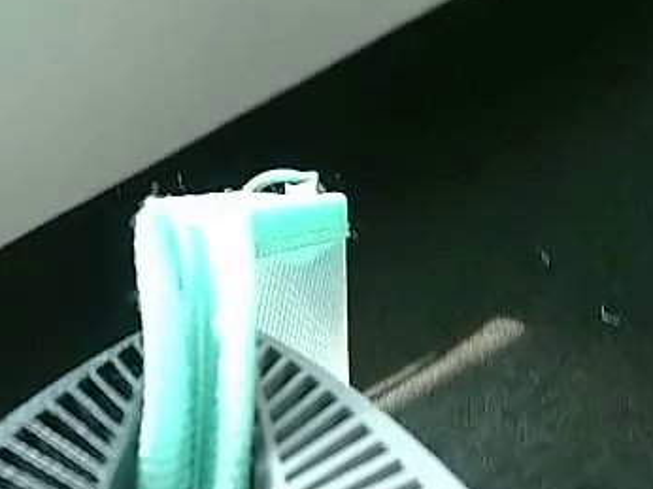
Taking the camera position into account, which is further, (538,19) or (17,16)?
(538,19)

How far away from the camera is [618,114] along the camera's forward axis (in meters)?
0.44

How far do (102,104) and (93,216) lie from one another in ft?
0.33

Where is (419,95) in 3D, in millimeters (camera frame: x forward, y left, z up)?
(476, -52, 83)

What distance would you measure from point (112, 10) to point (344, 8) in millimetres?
117

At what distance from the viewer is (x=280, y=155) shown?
471mm

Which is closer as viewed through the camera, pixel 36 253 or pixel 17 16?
pixel 17 16

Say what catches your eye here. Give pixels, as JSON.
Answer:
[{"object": "flat zip pouch", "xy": [238, 310]}]

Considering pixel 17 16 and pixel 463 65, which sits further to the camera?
pixel 463 65

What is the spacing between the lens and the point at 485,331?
1.250ft

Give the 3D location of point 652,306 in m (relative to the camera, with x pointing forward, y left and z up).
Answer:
(0.370, -0.136, -0.026)

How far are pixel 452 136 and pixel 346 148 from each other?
5.7cm

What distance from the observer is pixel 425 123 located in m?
0.46

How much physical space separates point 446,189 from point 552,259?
6.6cm

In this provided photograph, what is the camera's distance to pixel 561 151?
43.0 centimetres

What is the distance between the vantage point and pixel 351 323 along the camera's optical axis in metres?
0.40

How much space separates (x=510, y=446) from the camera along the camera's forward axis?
348 mm

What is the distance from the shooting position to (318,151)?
467 millimetres
